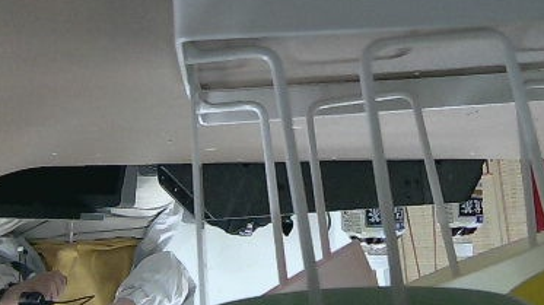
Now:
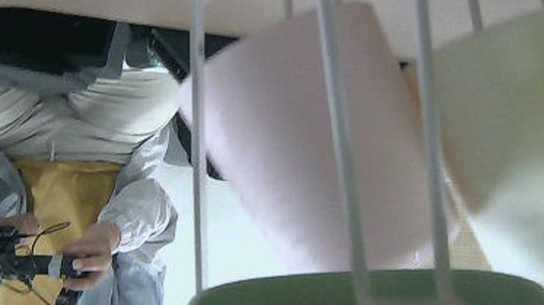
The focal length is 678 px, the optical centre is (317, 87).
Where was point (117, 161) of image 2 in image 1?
[134, 235]
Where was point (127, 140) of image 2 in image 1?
[143, 215]
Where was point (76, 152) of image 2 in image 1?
[94, 231]
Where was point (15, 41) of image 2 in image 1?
[34, 192]
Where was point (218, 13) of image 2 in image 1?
[221, 154]
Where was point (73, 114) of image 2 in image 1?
hidden
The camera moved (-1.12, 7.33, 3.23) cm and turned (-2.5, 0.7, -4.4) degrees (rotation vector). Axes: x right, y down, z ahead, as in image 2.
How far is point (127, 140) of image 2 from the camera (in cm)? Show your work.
Match in image 1: (143, 215)
Lens distortion: small
Corrected for the turn = (143, 215) rotated by (2.5, -0.7, 4.4) degrees = (127, 171)
Disparity in y = 171 - 140 = 31 px
Pixels from centre = 171 - 87 = 84 px
Depth = (focal length · move down - pixels from centre · move ahead) / disparity = (678 · 7.33 - 84 · 3.23) / 31 = (4969.74 - 271.32) / 31 = 4698.42 / 31 = 151.6 cm
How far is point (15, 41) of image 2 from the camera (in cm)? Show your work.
Match in image 1: (34, 192)
Lens distortion: small
Corrected for the turn = (34, 192) rotated by (2.5, -0.7, 4.4) degrees = (20, 140)
Disparity in y = 140 - 41 = 99 px
Pixels from centre = 140 - 87 = 53 px
Depth = (focal length · move down - pixels from centre · move ahead) / disparity = (678 · 7.33 - 53 · 3.23) / 99 = (4969.74 - 171.19) / 99 = 4798.55 / 99 = 48.5 cm
